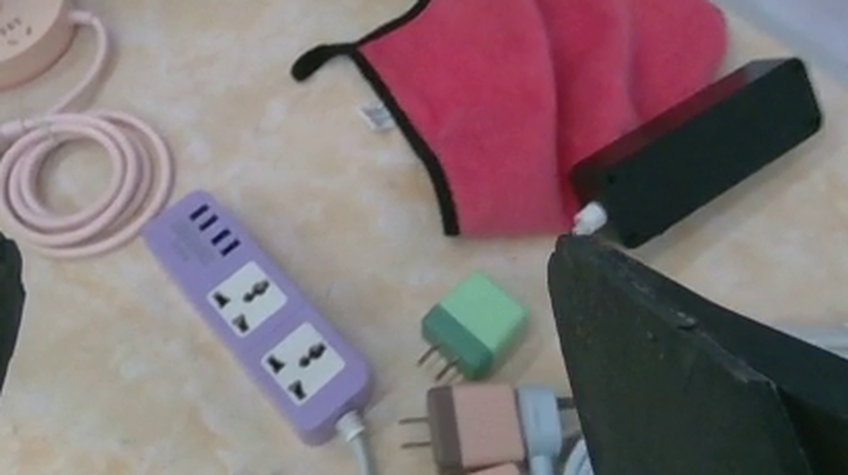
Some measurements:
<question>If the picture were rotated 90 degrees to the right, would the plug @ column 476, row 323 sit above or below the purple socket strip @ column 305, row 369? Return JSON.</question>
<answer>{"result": "below"}</answer>
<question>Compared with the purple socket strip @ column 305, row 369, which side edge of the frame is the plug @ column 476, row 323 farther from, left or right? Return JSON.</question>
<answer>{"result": "left"}</answer>
